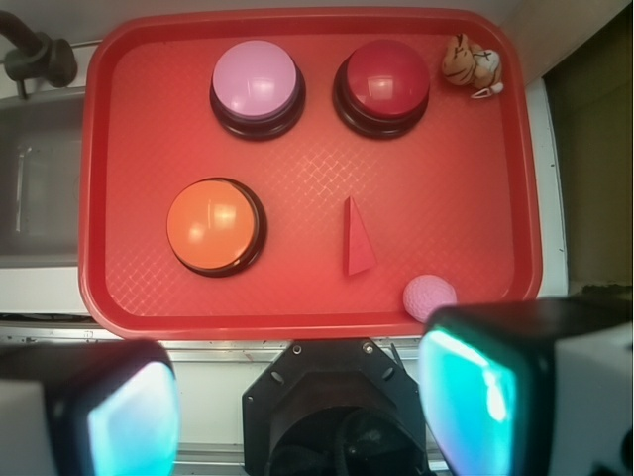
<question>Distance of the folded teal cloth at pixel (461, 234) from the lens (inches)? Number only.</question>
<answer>Not in view.</answer>
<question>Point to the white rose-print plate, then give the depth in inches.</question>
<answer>Not in view.</answer>
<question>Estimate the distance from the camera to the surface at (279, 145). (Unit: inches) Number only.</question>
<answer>11.7</answer>
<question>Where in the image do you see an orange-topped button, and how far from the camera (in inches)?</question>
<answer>(214, 225), 10.2 inches</answer>
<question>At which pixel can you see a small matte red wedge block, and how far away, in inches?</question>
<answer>(356, 236), 10.9 inches</answer>
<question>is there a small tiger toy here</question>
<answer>Yep.</answer>
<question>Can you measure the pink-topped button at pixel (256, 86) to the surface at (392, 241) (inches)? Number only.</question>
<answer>7.0</answer>
